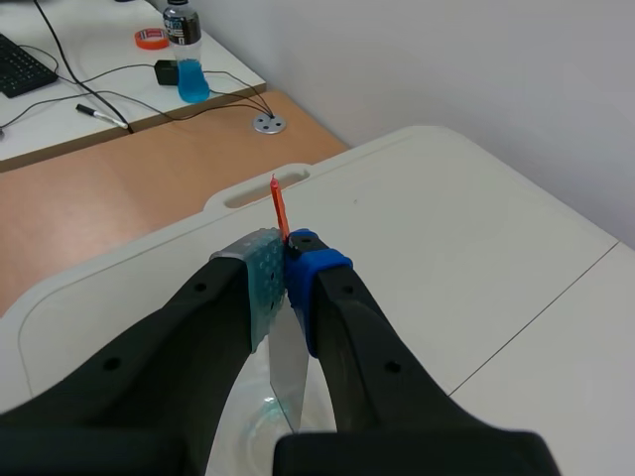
In this image, which is closer: the spot at (x=85, y=190) or the spot at (x=550, y=422)?
The spot at (x=550, y=422).
Could you estimate how far the spot at (x=201, y=121) is from the camera? (in cm)
85.7 centimeters.
Please tell me the depth of the spot at (x=538, y=194) as seen from the camera. (in cm)
45.4 centimeters.
How far does the camera sit from the spot at (x=317, y=154)? (in cm)
81.5 centimeters.
